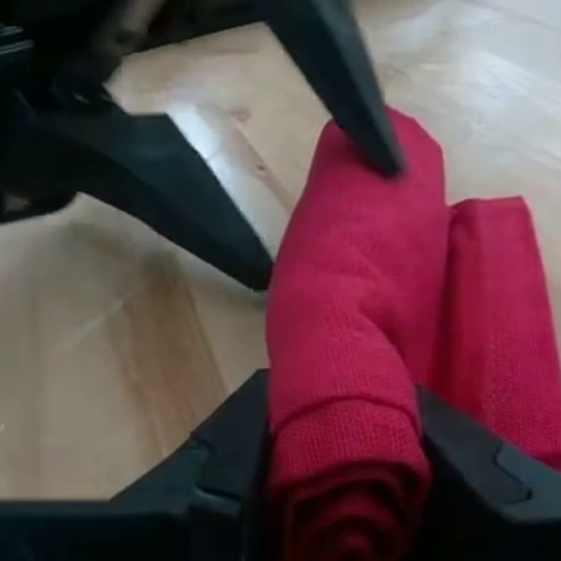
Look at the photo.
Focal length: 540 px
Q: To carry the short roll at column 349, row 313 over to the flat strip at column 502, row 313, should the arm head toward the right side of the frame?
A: Yes
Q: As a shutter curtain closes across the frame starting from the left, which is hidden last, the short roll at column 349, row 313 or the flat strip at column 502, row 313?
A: The flat strip
